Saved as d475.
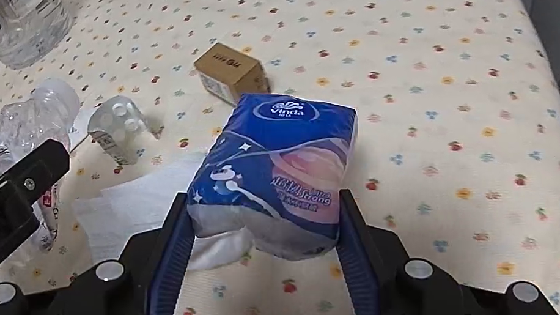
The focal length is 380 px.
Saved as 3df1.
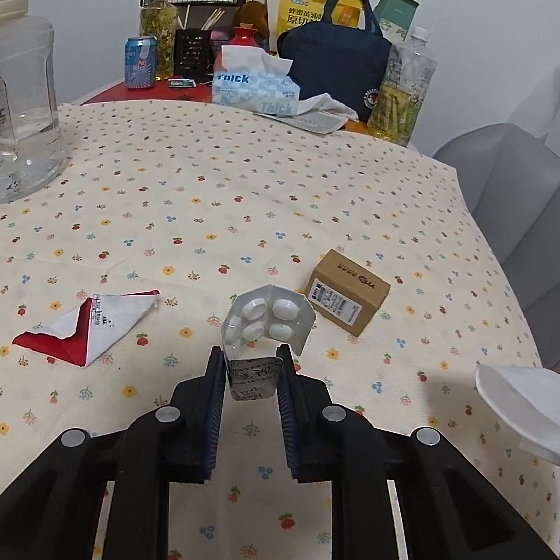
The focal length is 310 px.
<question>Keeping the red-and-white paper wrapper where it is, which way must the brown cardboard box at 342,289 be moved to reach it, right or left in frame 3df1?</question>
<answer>left</answer>
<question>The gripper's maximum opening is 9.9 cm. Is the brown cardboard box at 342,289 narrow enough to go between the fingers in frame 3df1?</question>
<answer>yes</answer>
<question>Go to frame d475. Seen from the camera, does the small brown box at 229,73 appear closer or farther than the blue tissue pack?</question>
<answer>farther</answer>
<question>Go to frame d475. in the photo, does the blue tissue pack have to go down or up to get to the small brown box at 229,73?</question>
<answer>up</answer>
